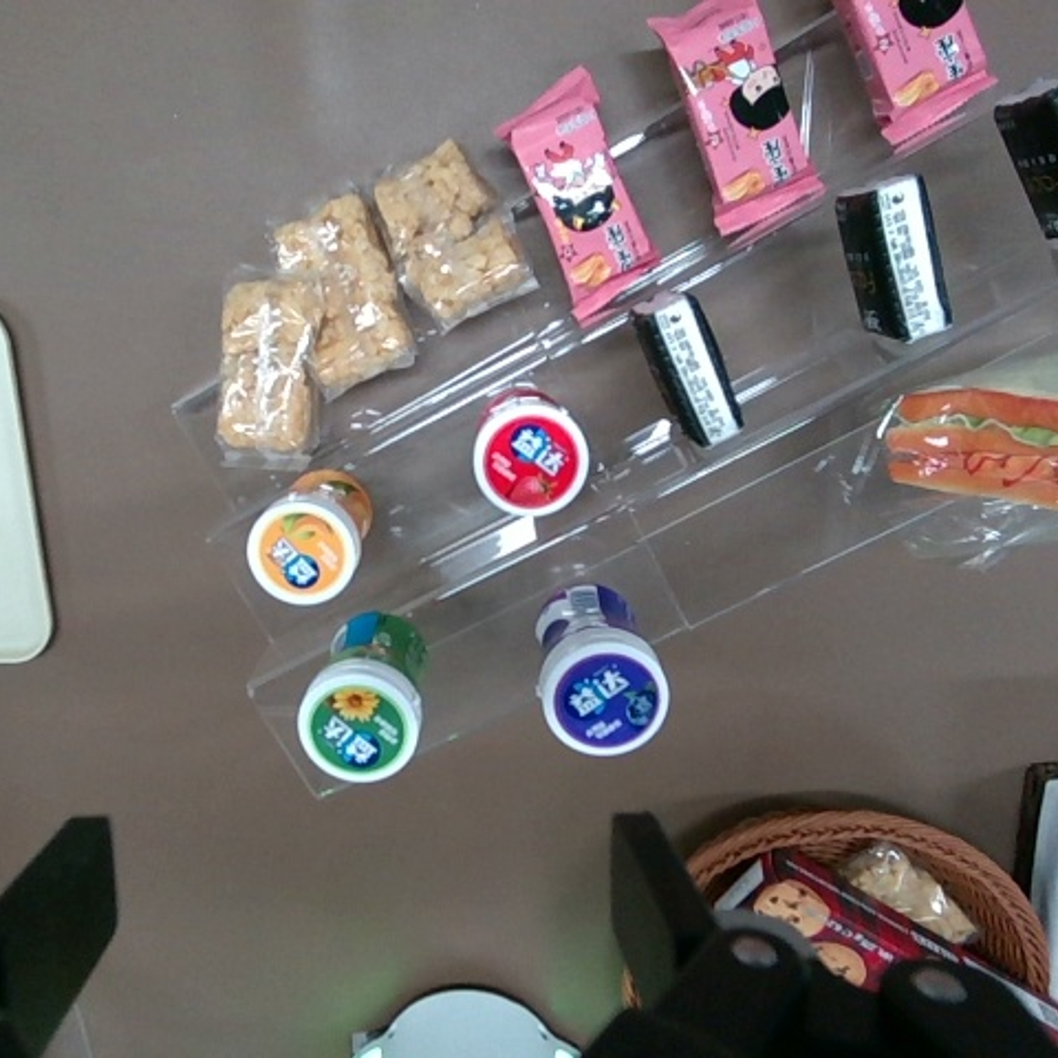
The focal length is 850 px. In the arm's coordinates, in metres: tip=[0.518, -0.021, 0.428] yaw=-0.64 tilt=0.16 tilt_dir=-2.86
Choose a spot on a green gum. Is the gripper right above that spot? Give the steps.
Green gum: pixel (364, 715)
Where the gripper would land: (473, 447)
Offset right in the image ~ -0.039 m
Offset up in the image ~ -0.084 m
Image right, in the arm's axes = (cos(yaw), sin(yaw)) = (cos(-0.64), sin(-0.64)) = (0.802, -0.597)
Image up, in the arm's axes = (-sin(yaw), cos(yaw)) = (0.597, 0.802)
Move = offset right * image right + offset up * image up = -0.039 * (0.802, -0.597) + (-0.084) * (0.597, 0.802) = (-0.081, -0.044) m
Goal = tip + move = (0.518, -0.021) + (-0.081, -0.044) = (0.437, -0.065) m
Distance to move = sqrt((-0.081)**2 + (-0.044)**2) = 0.092 m
Lined up (within 0.02 m)? 0.092 >= 0.02, so no
